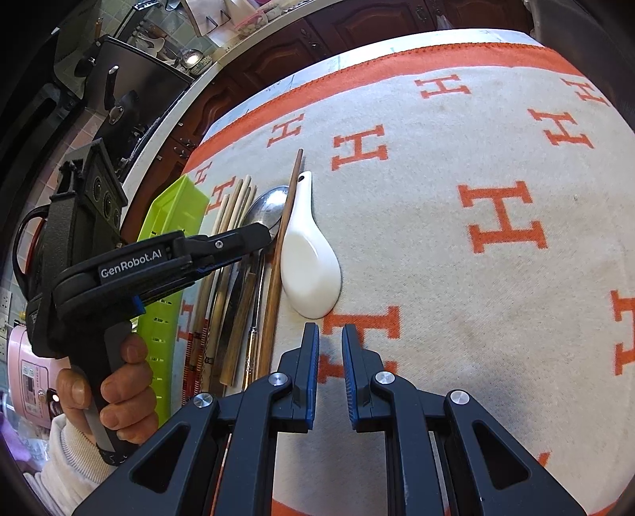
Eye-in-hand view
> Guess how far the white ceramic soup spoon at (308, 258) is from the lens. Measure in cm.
Looks like 14.4 cm.
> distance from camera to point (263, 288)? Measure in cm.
About 17.5 cm.
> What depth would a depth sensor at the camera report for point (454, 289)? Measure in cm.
The camera is 11.2 cm from point (454, 289).
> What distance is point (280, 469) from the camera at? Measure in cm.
It's 12.0 cm away.
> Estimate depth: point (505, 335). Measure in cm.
About 9.2 cm from the camera.
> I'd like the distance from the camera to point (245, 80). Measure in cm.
Roughly 66.5 cm from the viewpoint.
